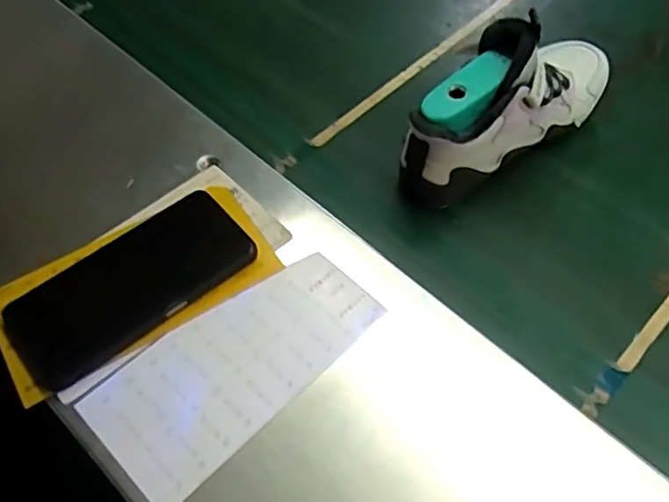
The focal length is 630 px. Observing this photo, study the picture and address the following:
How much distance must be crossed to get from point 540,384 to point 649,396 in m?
0.089

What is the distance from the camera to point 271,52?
0.715 metres

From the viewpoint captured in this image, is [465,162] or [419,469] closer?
[419,469]

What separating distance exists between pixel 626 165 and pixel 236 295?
0.348m

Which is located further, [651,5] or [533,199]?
[651,5]

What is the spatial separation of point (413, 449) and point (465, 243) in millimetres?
184

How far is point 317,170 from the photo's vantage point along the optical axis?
555mm

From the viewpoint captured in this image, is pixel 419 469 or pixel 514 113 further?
pixel 514 113

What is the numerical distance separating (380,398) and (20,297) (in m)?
0.256

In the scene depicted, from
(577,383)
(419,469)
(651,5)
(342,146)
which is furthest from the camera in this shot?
(651,5)

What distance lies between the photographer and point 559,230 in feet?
1.664

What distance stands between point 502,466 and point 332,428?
0.106m

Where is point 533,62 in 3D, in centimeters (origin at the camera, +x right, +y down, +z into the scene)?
(14.2, -13.5, 45.4)

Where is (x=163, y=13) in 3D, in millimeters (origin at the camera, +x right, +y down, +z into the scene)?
(-183, -256, 683)

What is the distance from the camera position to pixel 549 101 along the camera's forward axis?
49.2 centimetres

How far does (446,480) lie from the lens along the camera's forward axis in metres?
0.383

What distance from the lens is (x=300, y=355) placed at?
42.5 centimetres

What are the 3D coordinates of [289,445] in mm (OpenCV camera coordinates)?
(-27, 120, 390)

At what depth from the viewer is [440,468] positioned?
38.7cm

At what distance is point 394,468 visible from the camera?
38.7 centimetres

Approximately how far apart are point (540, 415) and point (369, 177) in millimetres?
249

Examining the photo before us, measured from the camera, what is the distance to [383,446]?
39.3 centimetres

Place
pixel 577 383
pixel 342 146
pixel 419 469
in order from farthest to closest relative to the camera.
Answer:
pixel 342 146 > pixel 577 383 > pixel 419 469
